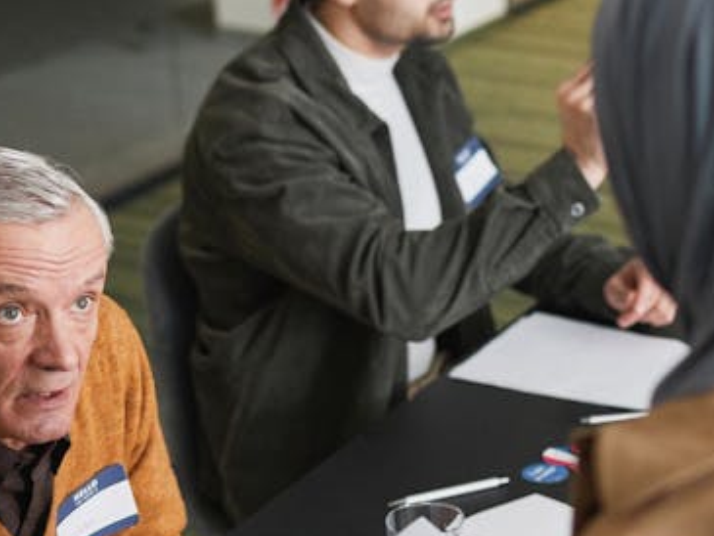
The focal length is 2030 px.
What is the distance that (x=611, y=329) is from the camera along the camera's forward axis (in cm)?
279

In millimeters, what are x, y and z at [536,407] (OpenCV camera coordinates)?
(226, 176, 2541)

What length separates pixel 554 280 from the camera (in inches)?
112

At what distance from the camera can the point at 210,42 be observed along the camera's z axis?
5812mm

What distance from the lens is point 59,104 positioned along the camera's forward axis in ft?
17.7

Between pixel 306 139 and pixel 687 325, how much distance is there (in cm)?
162

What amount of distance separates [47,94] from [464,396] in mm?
2956

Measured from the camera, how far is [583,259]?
2.82 metres

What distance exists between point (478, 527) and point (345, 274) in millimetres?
492

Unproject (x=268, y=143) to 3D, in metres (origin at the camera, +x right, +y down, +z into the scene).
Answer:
(-0.11, -0.16, 2.67)

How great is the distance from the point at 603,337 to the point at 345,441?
0.40 metres

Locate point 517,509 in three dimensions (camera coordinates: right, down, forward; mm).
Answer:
(179, 270, 2254)

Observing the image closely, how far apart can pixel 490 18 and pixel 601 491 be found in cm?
600

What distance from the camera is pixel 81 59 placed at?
212 inches

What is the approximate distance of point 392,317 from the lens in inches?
103

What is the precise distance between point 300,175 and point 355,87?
0.27m

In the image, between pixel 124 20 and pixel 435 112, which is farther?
pixel 124 20

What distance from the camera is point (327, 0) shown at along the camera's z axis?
284 centimetres

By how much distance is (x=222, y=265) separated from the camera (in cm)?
279
